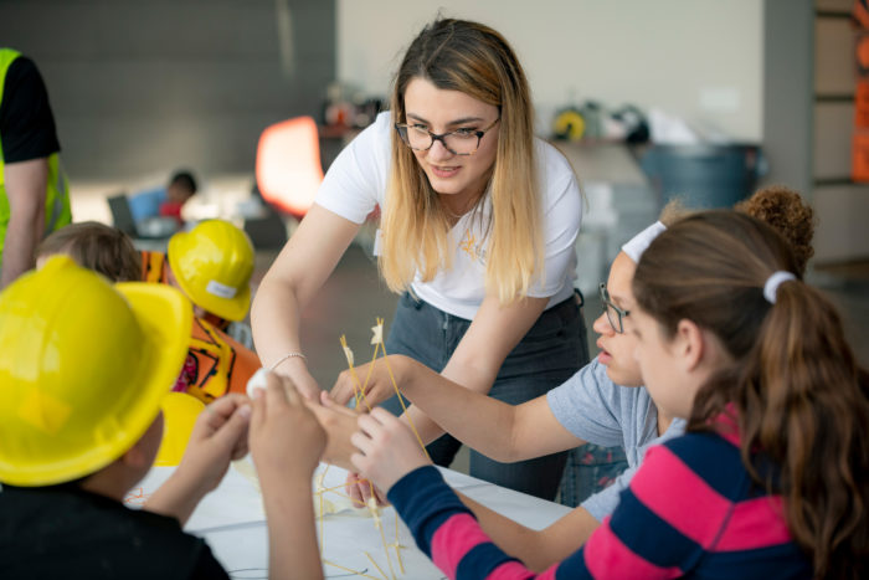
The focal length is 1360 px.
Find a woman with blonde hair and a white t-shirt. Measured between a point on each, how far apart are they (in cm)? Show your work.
Woman with blonde hair: pixel (450, 239), depth ~ 236.3 cm
White t-shirt: pixel (467, 234), depth ~ 235.2 cm
Gap across the image ~ 3.1 cm
Depth gap = 236.3 - 235.2 = 1.1 cm
Total distance = sqrt(gap across the image**2 + depth gap**2) = sqrt(3.1**2 + 1.1**2) = 3.3 cm
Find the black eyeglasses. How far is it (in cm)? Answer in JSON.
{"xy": [446, 139], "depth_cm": 217.8}
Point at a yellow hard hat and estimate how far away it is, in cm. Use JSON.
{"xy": [214, 267], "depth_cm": 279.5}
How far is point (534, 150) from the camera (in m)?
2.262
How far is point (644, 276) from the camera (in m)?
1.696
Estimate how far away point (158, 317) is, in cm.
166.6
